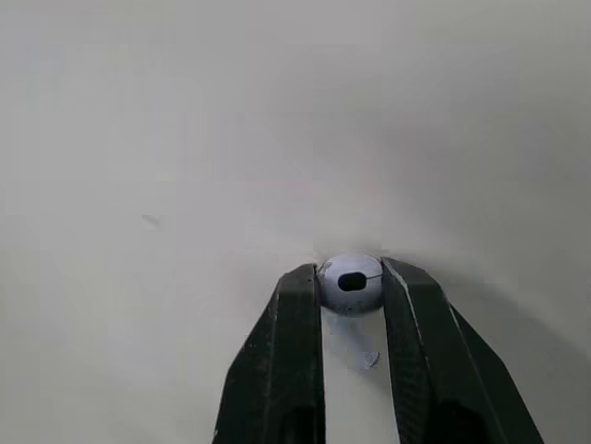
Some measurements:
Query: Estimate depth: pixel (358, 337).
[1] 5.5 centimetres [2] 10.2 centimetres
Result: [2] 10.2 centimetres
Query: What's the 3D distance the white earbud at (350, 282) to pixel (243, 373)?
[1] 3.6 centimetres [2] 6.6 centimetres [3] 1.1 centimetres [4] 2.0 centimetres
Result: [1] 3.6 centimetres
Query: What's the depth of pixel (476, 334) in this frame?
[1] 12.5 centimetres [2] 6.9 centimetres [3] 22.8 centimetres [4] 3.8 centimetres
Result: [2] 6.9 centimetres
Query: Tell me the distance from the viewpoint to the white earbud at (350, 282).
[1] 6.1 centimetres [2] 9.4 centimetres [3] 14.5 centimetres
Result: [2] 9.4 centimetres
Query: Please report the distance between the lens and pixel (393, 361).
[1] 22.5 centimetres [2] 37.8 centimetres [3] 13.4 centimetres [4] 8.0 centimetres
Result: [4] 8.0 centimetres
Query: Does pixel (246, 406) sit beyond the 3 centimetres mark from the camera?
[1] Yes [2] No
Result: [1] Yes
